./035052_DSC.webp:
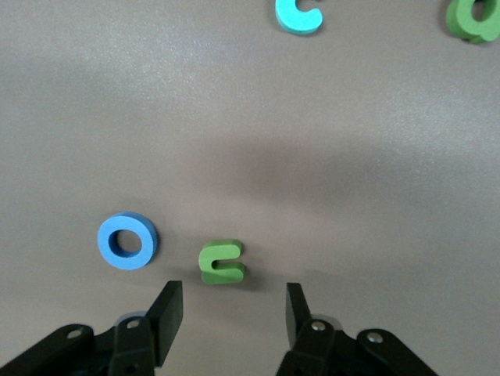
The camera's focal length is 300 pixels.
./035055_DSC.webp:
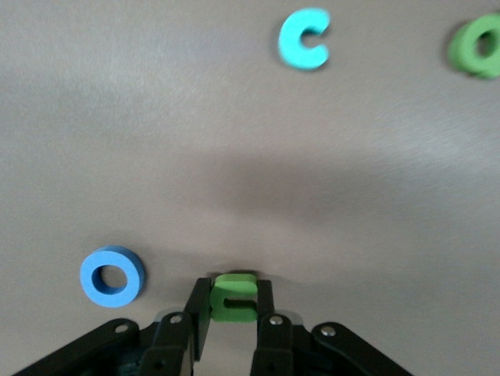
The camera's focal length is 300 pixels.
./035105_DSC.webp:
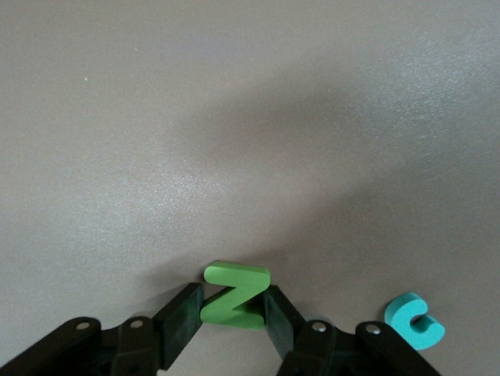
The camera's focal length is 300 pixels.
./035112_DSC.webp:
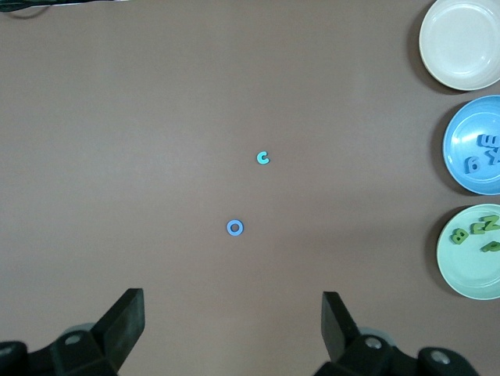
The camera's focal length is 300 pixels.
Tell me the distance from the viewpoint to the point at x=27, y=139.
61.9 cm from the camera.

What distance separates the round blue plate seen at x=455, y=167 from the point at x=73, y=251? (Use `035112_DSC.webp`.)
approx 81.2 cm

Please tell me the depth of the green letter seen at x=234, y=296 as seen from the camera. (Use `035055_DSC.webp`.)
15.2 cm, roughly.

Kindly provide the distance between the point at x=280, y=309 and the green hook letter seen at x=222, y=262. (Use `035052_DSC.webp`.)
The distance is about 4.6 cm.

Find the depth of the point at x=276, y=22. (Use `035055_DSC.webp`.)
I'd estimate 14.1 cm.

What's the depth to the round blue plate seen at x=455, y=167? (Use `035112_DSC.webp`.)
Approximately 61.9 cm.

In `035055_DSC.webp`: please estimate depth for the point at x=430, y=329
The camera is 17.1 cm from the point at x=430, y=329.

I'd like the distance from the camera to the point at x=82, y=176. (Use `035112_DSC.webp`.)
About 62.3 cm.

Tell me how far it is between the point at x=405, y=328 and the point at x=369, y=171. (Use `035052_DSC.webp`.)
That's roughly 10.3 cm.

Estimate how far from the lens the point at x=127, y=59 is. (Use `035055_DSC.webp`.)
14.4 cm or so.

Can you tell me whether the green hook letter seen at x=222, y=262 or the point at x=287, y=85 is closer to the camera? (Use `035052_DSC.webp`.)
The point at x=287, y=85, by the look of it.

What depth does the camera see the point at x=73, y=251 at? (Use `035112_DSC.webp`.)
The depth is 63.2 cm.

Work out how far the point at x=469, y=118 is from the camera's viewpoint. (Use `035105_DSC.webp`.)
14.0 cm.

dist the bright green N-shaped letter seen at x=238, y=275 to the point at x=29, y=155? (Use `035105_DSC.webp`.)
Looks like 11.8 cm.

